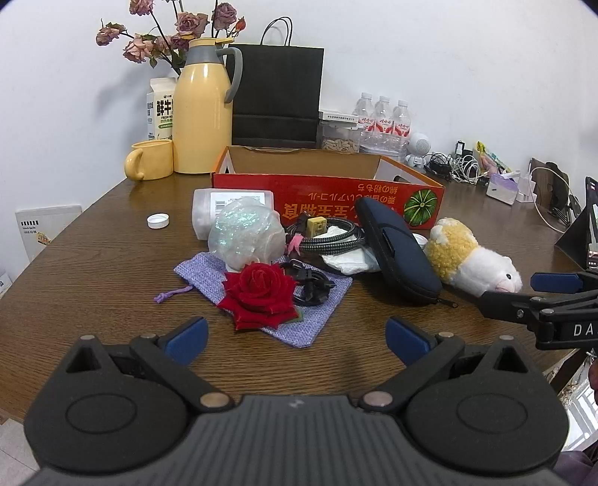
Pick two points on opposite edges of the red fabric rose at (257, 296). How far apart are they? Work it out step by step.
Physical size ≈ 5.1 cm
Opposite edges: (224, 297), (292, 295)
Apparent size = √((292 − 224)² + (297 − 295)²) = 68 px
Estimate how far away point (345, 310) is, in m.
0.230
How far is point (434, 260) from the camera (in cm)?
26.5
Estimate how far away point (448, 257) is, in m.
0.252
